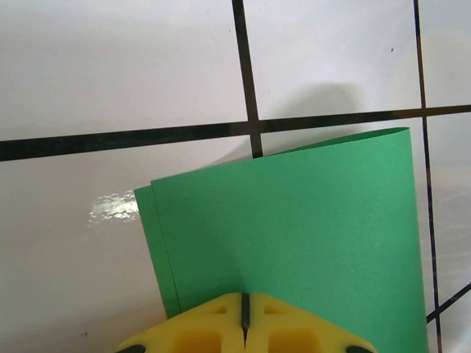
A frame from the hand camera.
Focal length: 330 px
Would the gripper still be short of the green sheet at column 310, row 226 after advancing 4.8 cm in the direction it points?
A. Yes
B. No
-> B. No
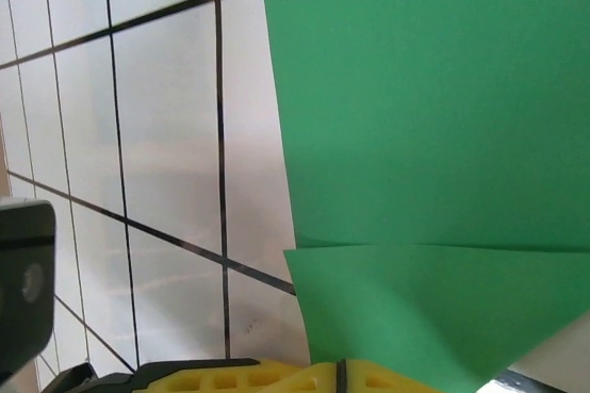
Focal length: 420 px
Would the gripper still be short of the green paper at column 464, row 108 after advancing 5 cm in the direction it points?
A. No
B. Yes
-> A. No
